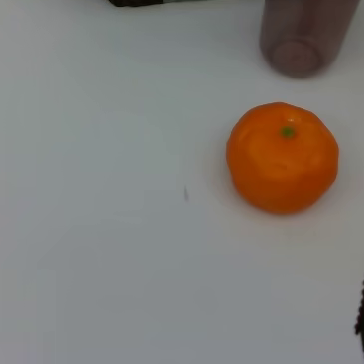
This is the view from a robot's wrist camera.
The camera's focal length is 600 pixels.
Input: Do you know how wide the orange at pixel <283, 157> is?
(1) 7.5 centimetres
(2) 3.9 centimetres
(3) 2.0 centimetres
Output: 1
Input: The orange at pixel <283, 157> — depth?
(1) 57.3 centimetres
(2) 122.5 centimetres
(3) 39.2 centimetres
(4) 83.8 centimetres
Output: 3
